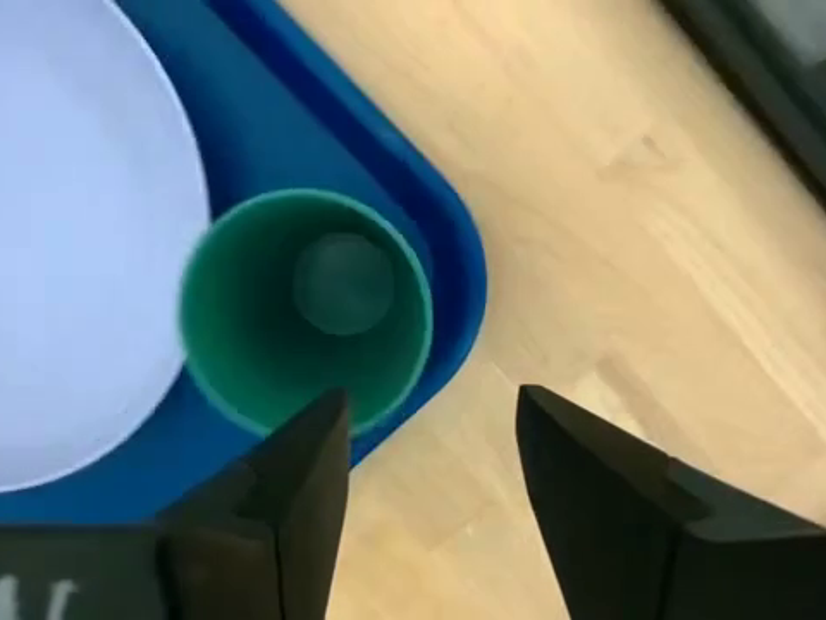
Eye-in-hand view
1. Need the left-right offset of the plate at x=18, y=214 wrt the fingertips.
18.5 cm to the left.
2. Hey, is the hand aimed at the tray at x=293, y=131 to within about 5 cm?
No.
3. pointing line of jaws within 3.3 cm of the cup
No.
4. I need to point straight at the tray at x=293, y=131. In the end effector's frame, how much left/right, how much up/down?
5.1 cm to the left and 4.4 cm up.
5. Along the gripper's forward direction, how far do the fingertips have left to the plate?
16.9 cm.
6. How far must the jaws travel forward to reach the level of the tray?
17.5 cm.
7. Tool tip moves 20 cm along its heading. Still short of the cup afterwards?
No.
